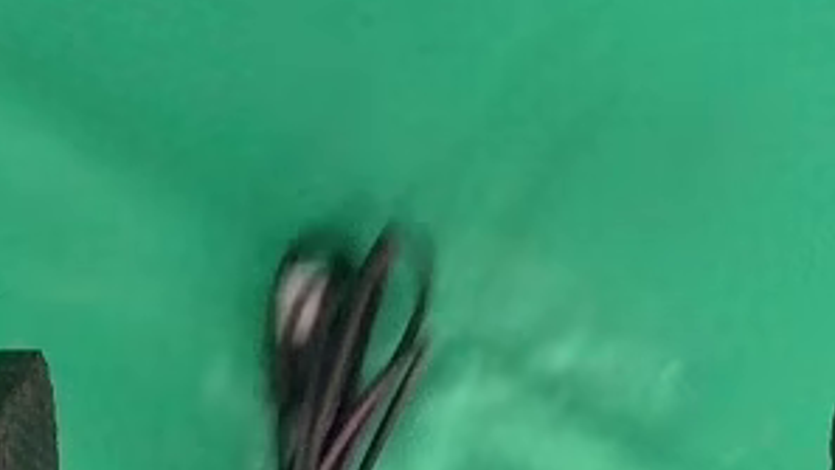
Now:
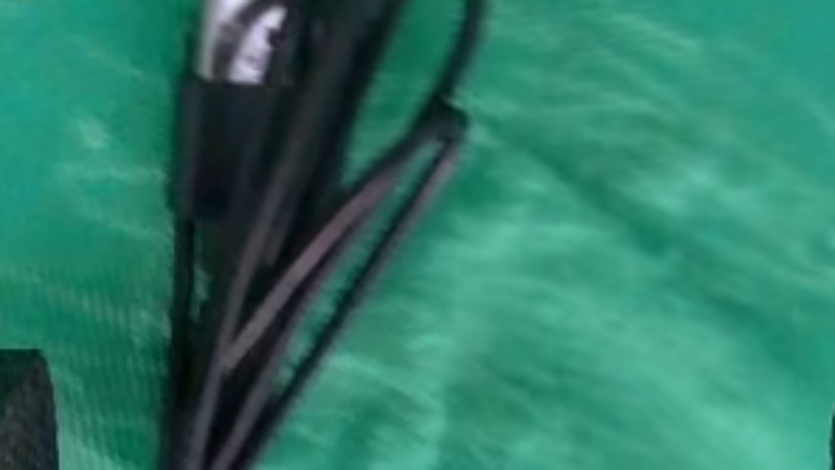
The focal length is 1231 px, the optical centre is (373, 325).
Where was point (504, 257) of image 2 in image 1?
[463, 407]
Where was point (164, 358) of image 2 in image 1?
out of view
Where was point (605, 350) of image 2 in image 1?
[534, 455]
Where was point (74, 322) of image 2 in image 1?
out of view
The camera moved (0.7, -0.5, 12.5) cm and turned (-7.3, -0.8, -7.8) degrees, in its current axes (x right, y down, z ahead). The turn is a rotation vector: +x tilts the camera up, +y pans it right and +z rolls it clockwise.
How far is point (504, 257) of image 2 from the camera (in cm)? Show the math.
Same point in image 1: (463, 407)
Lens distortion: small
With the camera's turn undone = (463, 407) rotated by (7.3, 0.8, 7.8) degrees = (479, 263)
Parallax in x = 479 - 504 = -25 px
Pixels from centre = 479 - 373 = 106 px
Depth = (focal length × move right - pixels from centre × move ahead) / parallax = (1231 × 0.7 - 106 × 12.5) / (-25) = (861.7 - 1325) / (-25) = -463.3 / (-25) = 18.5 cm
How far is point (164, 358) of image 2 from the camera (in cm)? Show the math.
Same point in image 1: out of view, so can't triangulate
Estimated depth ≈ 18.3 cm
